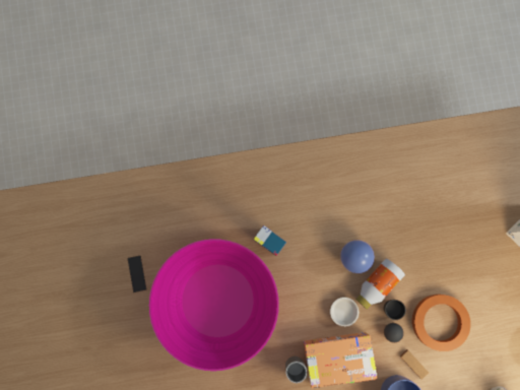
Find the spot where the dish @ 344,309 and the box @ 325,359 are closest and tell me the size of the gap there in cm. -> 1.9 centimetres
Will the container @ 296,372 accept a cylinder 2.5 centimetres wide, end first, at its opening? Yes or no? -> yes
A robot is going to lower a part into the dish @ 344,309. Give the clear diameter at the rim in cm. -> 5.2 centimetres
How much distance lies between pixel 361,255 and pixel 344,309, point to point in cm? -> 12.9 centimetres
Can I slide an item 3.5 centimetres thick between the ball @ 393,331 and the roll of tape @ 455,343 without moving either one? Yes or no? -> no
